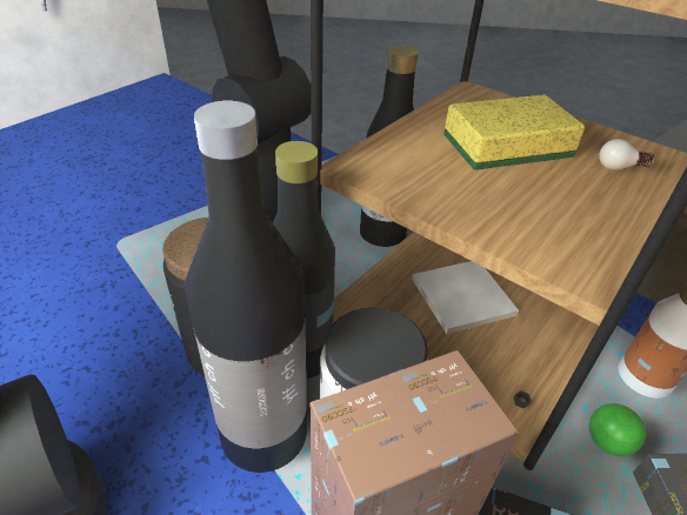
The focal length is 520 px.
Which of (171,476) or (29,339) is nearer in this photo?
(171,476)

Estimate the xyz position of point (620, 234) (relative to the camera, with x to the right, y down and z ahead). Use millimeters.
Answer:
(198, -16, 378)

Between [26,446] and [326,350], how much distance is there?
190 millimetres

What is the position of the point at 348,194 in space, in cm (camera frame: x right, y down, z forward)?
(0.4, -5.1, 41.9)

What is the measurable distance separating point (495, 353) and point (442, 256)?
14.4 centimetres

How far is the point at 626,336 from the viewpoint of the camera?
0.557 metres

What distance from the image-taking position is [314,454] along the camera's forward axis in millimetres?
329

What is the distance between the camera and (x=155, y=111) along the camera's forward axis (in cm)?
89.9

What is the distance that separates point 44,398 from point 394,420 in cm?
25.0

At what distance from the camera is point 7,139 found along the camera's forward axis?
81.3 cm

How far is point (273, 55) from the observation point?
1.700ft

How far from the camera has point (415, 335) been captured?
14.66 inches

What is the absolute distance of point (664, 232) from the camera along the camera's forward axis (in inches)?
10.67

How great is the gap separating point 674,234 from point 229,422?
1915mm

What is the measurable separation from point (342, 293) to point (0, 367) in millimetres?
343

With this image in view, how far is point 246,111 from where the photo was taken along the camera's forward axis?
10.33 inches

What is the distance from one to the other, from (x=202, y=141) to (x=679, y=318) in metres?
0.417

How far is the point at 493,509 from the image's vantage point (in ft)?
1.272

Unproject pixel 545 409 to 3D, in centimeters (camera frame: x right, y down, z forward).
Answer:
(18.0, 13.6, 47.2)
